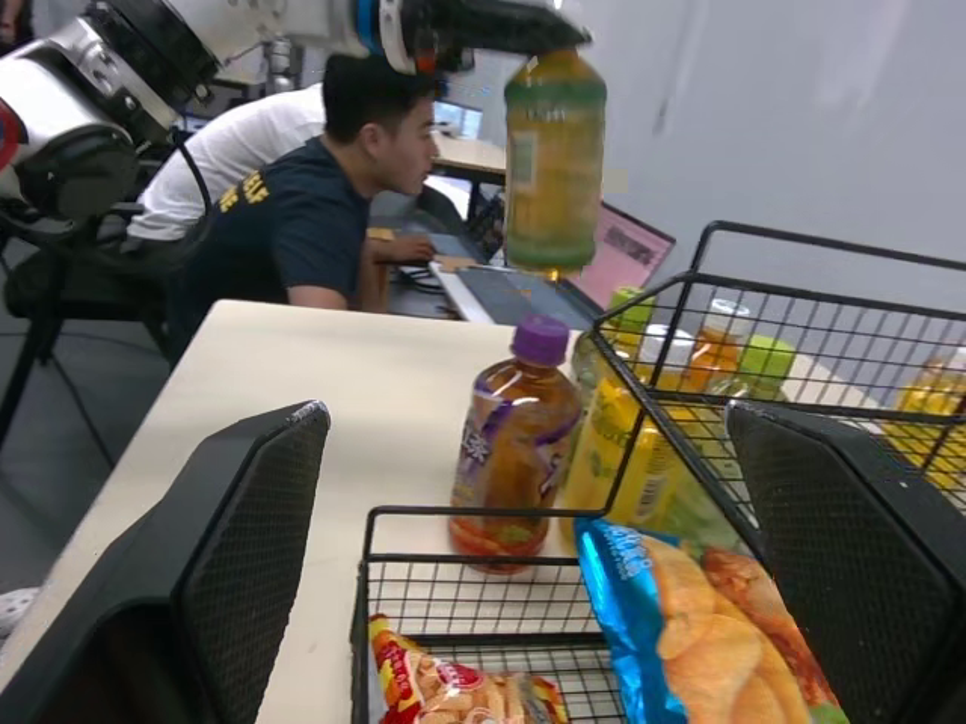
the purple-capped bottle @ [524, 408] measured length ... 14.5 centimetres
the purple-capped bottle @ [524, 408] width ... 5.9 centimetres
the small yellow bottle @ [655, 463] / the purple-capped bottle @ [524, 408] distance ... 8.7 centimetres
